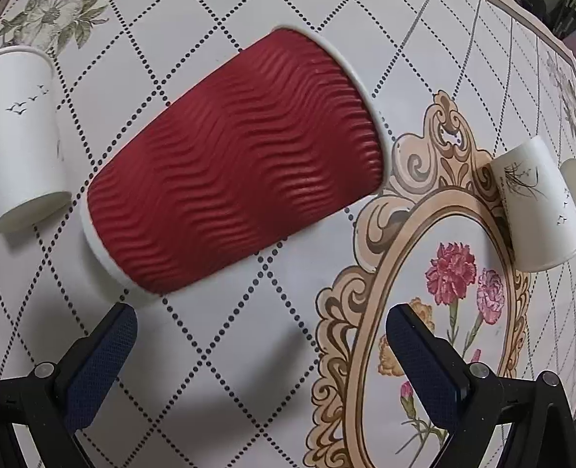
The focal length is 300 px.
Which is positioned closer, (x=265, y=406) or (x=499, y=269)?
(x=265, y=406)

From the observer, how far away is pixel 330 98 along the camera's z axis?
0.264ft

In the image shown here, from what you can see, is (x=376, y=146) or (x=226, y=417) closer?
(x=376, y=146)

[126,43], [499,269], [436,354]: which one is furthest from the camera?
[499,269]

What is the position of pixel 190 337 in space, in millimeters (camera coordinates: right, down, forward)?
(-52, 57, 149)

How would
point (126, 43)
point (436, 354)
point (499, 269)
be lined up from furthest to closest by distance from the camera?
point (499, 269) > point (126, 43) > point (436, 354)

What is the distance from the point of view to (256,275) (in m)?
0.15

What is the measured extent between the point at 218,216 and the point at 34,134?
10.1 cm

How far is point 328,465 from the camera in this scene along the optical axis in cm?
16.0

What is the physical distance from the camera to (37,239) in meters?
0.13

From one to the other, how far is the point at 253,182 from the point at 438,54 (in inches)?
8.41

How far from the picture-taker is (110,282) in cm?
14.0

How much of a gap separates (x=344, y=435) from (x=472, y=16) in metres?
0.40

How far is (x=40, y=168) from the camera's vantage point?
9.5 centimetres

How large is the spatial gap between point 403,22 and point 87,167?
0.25 m

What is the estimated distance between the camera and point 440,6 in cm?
19.5

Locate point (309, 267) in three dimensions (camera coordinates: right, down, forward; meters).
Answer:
(0.012, 0.018, 0.160)

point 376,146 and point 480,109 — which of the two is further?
point 480,109

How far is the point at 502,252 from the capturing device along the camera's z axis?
19.2cm

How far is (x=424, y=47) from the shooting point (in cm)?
18.5

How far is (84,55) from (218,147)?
0.511ft

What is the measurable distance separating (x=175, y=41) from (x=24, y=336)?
0.22 m

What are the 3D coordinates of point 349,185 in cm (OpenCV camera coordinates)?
(2.0, -1.5, 9.4)
